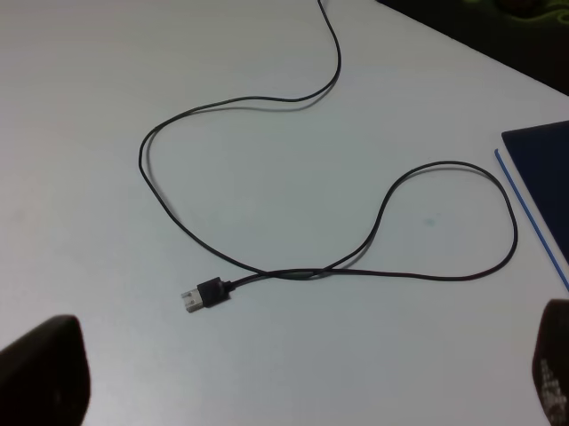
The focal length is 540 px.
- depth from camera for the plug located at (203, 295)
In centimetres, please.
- I'd say 36 centimeters.
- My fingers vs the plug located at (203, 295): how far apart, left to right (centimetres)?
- Maybe 6 centimeters to the left.
